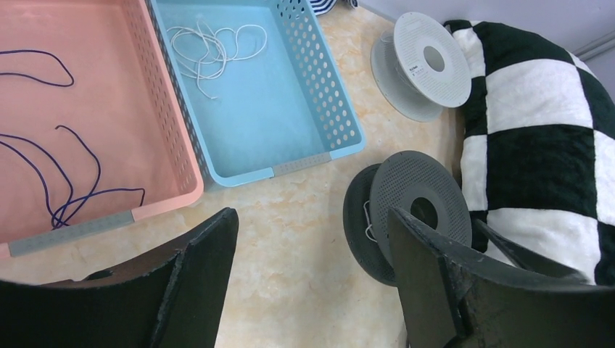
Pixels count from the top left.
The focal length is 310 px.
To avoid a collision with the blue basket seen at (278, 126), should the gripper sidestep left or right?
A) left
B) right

B)

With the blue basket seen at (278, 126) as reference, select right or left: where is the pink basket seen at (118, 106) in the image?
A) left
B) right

A)

